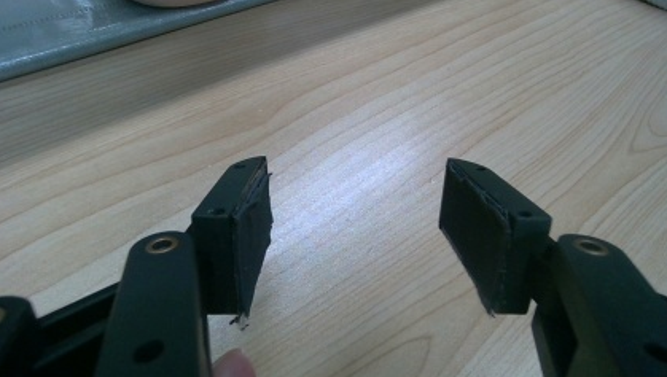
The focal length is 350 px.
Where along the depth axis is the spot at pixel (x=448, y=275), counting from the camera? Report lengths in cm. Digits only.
15.2
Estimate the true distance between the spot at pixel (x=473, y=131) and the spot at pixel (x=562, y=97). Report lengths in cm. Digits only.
7.9
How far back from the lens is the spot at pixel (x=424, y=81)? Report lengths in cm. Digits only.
20.5
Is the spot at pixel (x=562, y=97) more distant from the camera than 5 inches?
Yes
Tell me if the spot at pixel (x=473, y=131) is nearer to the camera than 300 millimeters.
Yes
